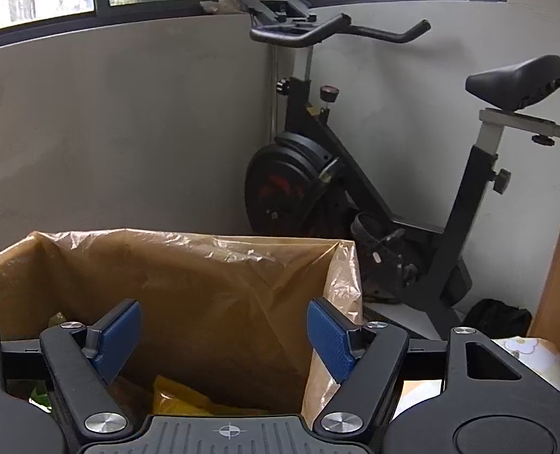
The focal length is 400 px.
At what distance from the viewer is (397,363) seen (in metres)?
0.079

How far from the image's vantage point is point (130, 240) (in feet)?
1.018

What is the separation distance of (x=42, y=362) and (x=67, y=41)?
1204mm

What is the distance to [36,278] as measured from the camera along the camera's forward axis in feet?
1.042

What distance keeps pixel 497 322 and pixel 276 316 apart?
1.040 metres

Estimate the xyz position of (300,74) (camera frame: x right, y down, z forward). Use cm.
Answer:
(6.7, -44.0, 110.5)

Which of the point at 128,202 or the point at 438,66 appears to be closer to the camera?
the point at 438,66

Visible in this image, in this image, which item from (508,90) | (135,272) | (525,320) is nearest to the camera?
(135,272)

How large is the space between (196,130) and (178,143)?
0.280ft

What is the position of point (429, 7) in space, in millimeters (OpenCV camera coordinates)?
(459, -628, 988)

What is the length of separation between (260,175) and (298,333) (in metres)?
1.116

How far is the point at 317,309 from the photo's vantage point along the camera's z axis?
12.0 cm

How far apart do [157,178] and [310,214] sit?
0.532 meters

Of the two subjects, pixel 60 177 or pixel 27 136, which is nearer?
pixel 27 136

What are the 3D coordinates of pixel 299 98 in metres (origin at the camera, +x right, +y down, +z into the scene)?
(0.063, -0.373, 1.128)

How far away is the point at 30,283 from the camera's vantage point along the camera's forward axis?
312 millimetres

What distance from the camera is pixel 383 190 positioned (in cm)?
137.2

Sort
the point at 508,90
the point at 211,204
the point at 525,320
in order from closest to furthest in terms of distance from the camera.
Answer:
the point at 508,90 → the point at 525,320 → the point at 211,204

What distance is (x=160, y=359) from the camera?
0.336 meters

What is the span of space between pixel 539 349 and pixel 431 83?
87.8cm

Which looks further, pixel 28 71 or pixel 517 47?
pixel 28 71

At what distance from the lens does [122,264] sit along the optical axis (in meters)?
0.311

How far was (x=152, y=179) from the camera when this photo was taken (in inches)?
51.37
